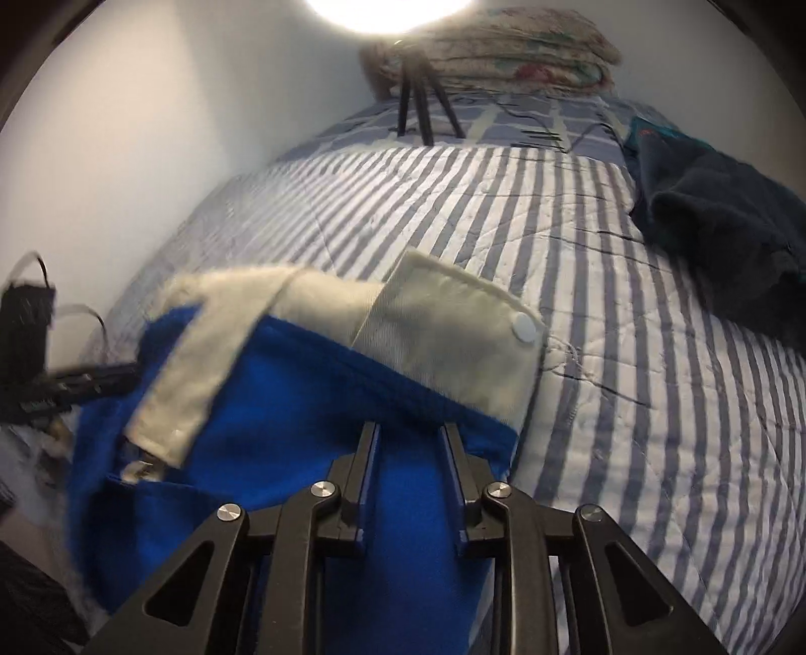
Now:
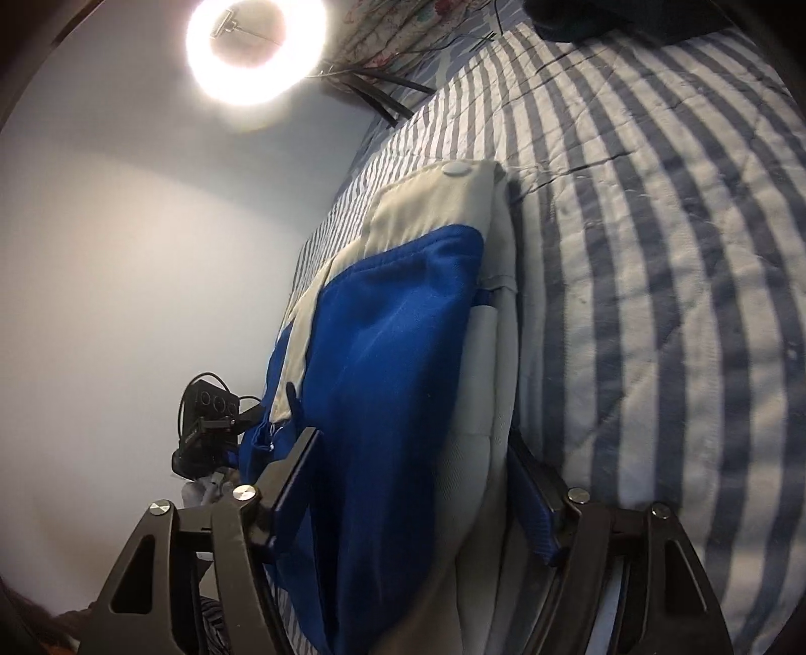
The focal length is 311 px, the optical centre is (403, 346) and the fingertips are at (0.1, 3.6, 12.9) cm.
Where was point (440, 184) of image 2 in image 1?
[505, 345]
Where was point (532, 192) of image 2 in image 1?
[556, 374]
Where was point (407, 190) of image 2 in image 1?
[458, 307]
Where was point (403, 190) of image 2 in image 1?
[450, 297]
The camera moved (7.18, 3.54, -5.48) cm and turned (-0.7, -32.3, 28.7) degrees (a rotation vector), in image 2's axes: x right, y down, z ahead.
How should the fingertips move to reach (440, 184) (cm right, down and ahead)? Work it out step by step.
Same point in image 1: (505, 345)
Lens distortion: large, but it has little effect on this depth
Without the rotation = (505, 345) rotated by (0.7, 32.3, -28.7) degrees = (744, 210)
Parallax in x = 744 - 440 = 304 px
Pixels from centre = 744 - 403 = 341 px
Depth = (focal length * move right - pixels from centre * move ahead) / parallax = (311 * 7.18 - 341 * (-5.48)) / 304 = (2232.98 - (-1868.68)) / 304 = 4101.66 / 304 = 13.5 cm
Right of the camera: about 1.8 cm
Down from the camera: about -7.9 cm
From the fingertips = (right, down, depth) - fingertips = (1.8, -7.9, 13.5) - (0.1, 3.6, 12.9) = (1.7, -11.5, 0.6) cm
Is that point where the fingertips would close? no
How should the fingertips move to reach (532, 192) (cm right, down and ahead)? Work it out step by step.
Same point in image 1: (556, 374)
Lens distortion: large, but it has little effect on this depth
Without the rotation = (556, 374) rotated by (0.7, 32.3, -28.7) degrees = (887, 192)
Parallax in x = 887 - 532 = 355 px
Pixels from centre = 887 - 403 = 484 px
Depth = (focal length * move right - pixels from centre * move ahead) / parallax = (311 * 7.18 - 484 * (-5.48)) / 355 = (2232.98 - (-2652.32)) / 355 = 4885.3 / 355 = 13.8 cm
Right of the camera: about 6.7 cm
Down from the camera: about -8.1 cm
From the fingertips = (right, down, depth) - fingertips = (6.7, -8.1, 13.8) - (0.1, 3.6, 12.9) = (6.6, -11.7, 0.9) cm
Is that point where the fingertips would close? no
